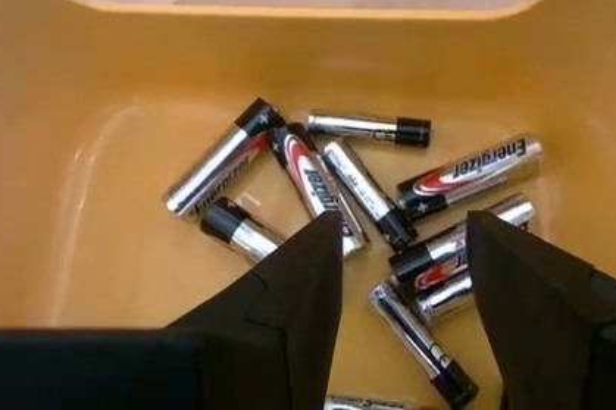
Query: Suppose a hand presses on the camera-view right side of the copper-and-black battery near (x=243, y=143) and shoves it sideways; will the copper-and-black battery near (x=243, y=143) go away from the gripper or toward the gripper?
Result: Away from the gripper.
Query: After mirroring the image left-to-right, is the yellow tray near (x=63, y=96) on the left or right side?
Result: Right.
